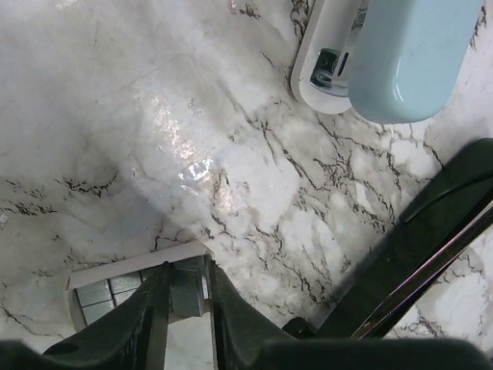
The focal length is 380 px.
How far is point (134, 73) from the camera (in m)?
0.127
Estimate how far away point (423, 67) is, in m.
0.105
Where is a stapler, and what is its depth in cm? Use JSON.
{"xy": [381, 53], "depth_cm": 10.5}
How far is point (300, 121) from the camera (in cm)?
15.6
